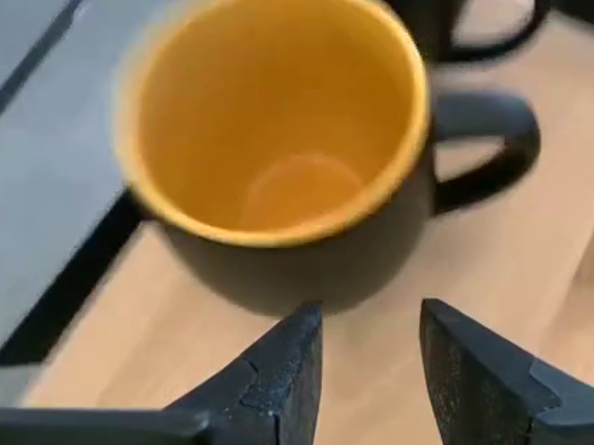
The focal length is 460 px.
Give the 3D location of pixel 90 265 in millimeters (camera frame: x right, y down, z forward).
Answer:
(-251, 53, 573)

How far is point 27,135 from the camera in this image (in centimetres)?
143.7

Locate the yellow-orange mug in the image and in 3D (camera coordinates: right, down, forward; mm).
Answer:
[281,118], at (-6, -39, 176)

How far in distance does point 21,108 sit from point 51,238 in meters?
0.463

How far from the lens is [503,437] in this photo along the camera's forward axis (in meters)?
0.063

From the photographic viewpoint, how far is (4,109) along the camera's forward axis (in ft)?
4.856

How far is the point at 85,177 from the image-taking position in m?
1.359

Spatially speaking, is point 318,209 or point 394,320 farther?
point 394,320

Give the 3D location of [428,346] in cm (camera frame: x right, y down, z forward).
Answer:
(2.8, 2.6, 9.5)

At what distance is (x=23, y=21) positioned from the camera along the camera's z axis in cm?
159.3

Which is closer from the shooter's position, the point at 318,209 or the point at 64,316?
the point at 318,209

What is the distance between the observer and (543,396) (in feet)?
0.194

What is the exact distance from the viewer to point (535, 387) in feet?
0.203

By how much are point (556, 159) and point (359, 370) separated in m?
0.144

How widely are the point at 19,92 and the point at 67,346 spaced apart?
155.0cm

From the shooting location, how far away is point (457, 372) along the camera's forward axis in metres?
0.079

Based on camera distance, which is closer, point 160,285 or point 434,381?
point 434,381

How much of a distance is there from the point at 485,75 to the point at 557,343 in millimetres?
214
